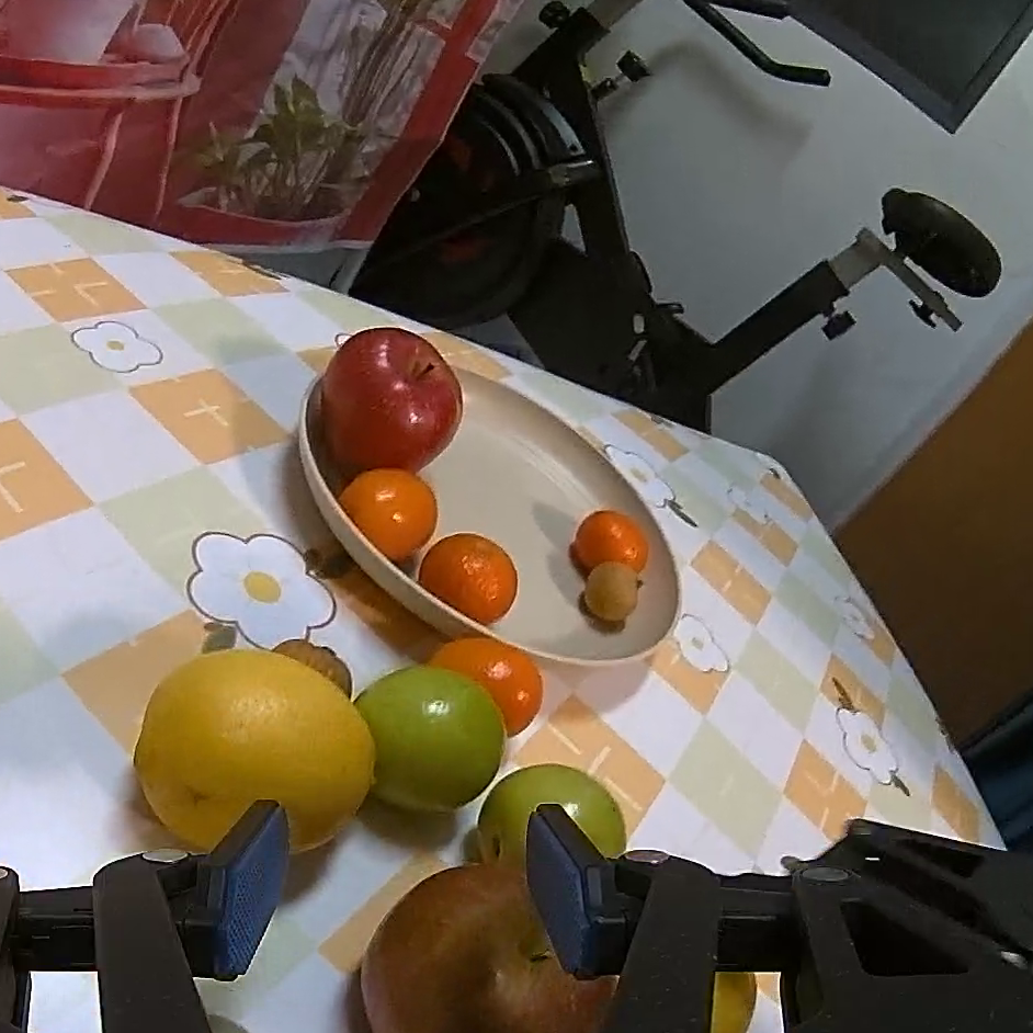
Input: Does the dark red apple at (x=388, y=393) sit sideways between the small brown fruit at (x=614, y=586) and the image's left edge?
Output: Yes.
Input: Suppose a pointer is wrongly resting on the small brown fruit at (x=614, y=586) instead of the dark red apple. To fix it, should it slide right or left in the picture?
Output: Left.
